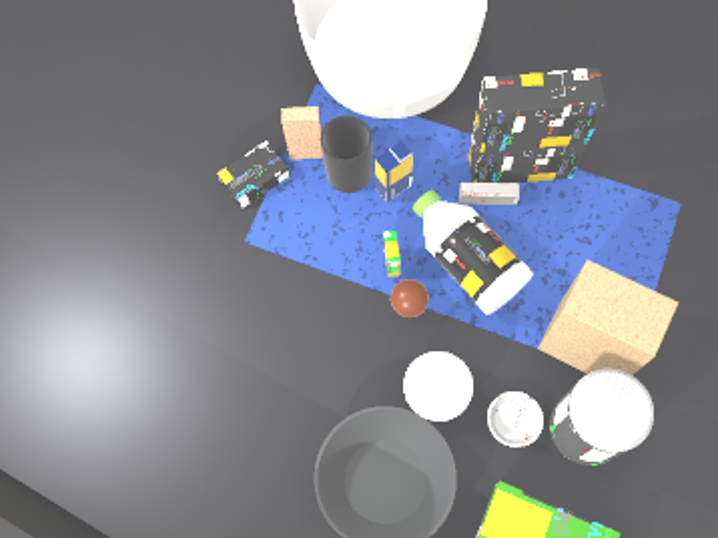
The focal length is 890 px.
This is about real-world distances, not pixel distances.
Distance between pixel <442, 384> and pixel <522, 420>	10.8 cm
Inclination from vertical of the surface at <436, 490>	35°
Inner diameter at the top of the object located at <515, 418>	5.0 cm
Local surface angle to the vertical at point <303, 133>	0°
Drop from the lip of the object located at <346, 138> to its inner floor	8.1 cm
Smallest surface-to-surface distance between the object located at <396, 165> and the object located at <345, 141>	1.0 cm
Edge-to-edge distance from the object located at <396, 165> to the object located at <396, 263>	5.3 cm
